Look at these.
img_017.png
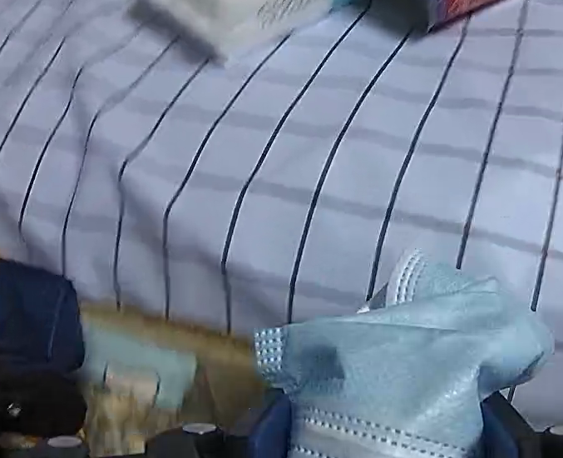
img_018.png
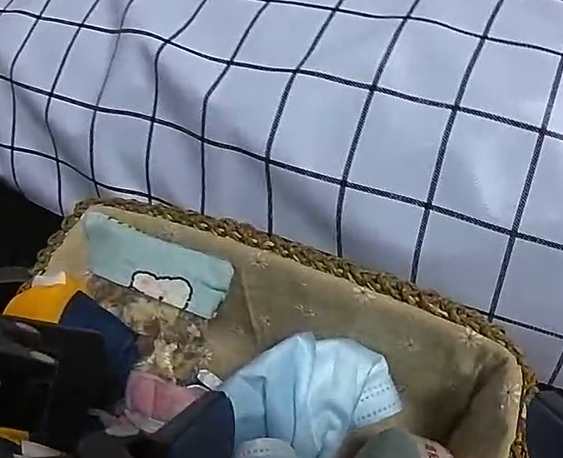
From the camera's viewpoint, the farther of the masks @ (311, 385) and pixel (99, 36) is pixel (99, 36).
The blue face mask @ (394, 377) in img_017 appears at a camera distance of 12.1 centimetres.
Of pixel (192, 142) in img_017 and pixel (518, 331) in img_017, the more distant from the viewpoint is pixel (192, 142) in img_017.
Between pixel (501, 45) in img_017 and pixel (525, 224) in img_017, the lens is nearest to pixel (525, 224) in img_017.
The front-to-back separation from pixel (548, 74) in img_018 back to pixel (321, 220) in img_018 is 3.6 centimetres.
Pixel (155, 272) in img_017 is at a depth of 32.1 centimetres.
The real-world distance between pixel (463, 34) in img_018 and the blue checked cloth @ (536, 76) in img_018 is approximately 3.7 centimetres.
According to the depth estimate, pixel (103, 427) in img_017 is 29.2 centimetres from the camera.
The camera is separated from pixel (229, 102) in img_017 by 33.2 centimetres.
